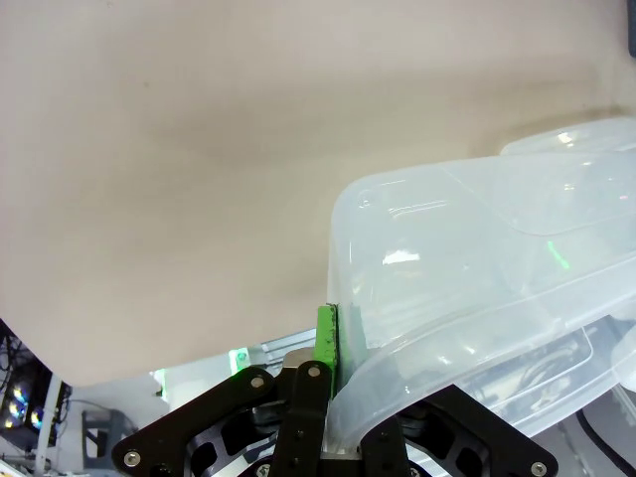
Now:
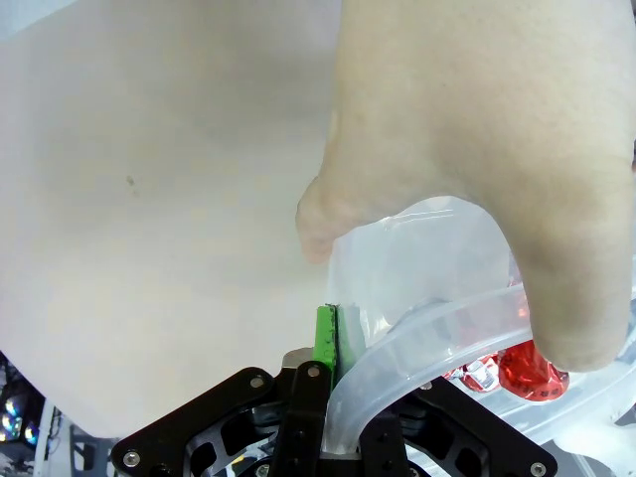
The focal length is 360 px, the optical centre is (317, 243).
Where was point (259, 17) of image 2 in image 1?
out of view
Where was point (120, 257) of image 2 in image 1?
[81, 93]
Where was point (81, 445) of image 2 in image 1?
[95, 432]
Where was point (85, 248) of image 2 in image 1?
[44, 87]
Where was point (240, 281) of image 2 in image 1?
[228, 117]
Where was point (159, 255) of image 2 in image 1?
[127, 84]
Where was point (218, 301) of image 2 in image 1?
[199, 149]
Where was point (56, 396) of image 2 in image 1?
[19, 323]
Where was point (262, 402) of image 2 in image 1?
on the gripper
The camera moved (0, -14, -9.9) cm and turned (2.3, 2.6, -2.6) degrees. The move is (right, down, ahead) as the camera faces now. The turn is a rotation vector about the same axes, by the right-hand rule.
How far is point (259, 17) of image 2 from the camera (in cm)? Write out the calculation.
Same point in image 1: out of view, so can't triangulate
Depth by eye ≈ 24.5 cm
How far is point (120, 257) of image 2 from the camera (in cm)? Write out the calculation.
Same point in image 1: (81, 93)
Lens distortion: too large to triangulate
Depth by eye ≈ 33.2 cm
